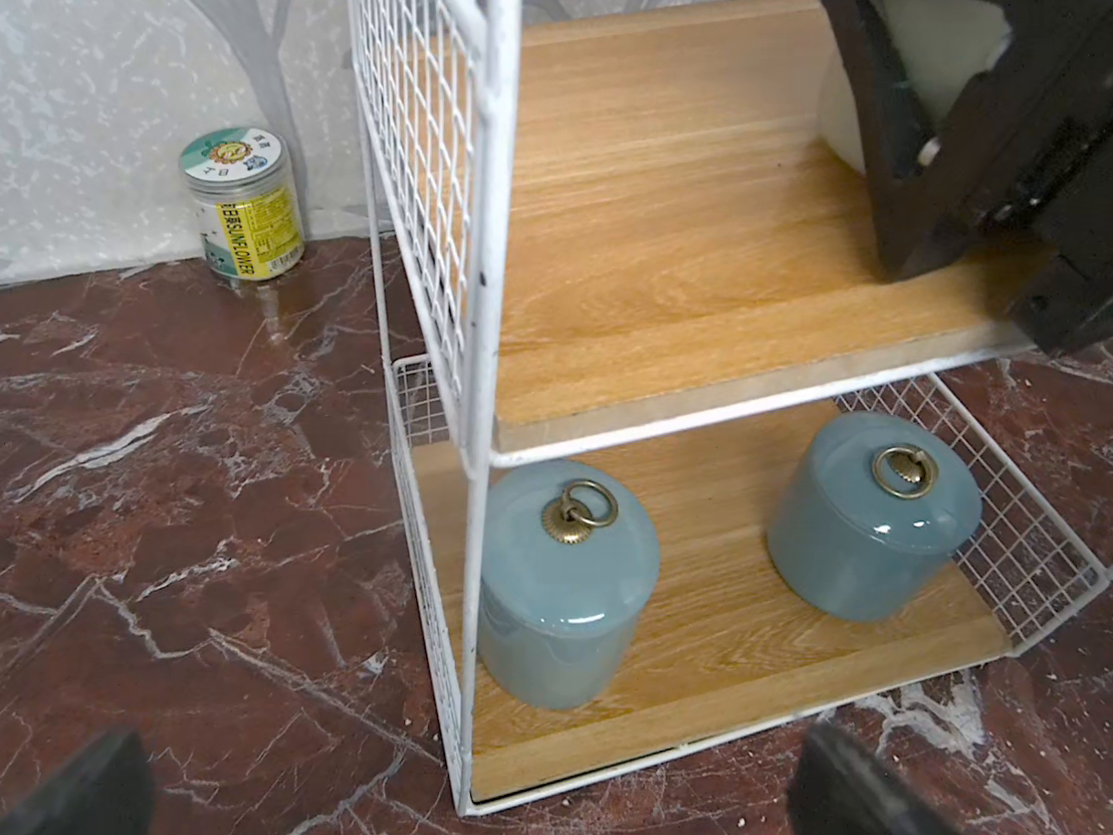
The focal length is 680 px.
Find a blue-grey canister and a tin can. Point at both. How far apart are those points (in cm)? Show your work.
Blue-grey canister: pixel (876, 514), depth ≈ 30.7 cm
Tin can: pixel (240, 179), depth ≈ 49.7 cm
Offset in the image plane ≈ 40.3 cm
Depth offset = 49.7 - 30.7 = 19.0 cm
Distance = sqrt(offset in the image plane^2 + depth offset^2) = sqrt(40.3^2 + 19.0^2) = 44.6 cm
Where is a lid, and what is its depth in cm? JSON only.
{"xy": [568, 581], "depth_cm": 27.2}
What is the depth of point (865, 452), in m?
0.322
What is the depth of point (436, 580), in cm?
34.2
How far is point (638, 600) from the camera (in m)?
0.275
